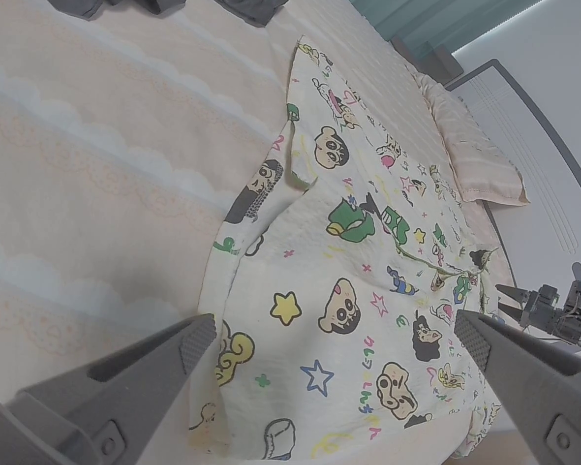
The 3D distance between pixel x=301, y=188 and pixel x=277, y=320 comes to 10.1 cm.
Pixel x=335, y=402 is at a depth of 15.0 cm.
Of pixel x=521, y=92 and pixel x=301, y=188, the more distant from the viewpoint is pixel x=521, y=92.
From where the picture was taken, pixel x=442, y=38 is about 117.3 cm away.
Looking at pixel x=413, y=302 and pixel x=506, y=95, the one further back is pixel x=506, y=95.
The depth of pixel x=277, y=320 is 15.5 cm.
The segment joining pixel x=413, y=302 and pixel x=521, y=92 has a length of 137.8 cm.
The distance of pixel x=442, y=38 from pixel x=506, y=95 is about 67.0 cm.
